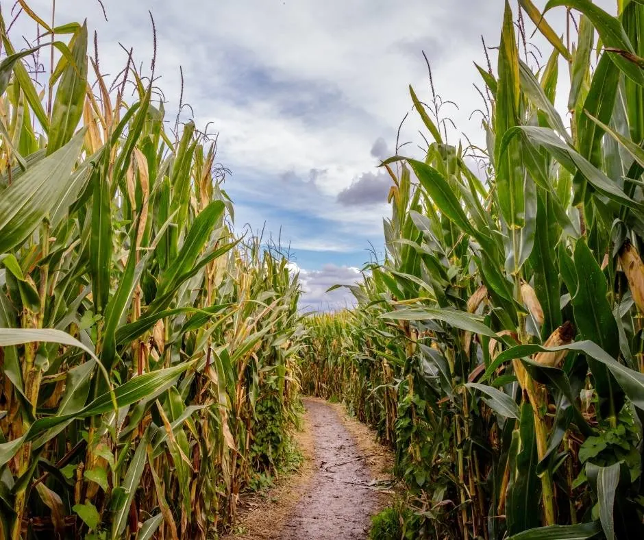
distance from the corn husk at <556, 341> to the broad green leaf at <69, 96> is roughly 1.93 m
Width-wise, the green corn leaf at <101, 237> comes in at 0.07 m.
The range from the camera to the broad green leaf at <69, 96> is 1.98 m.
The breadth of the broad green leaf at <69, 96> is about 0.10 m.
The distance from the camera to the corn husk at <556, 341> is 1.88 m.
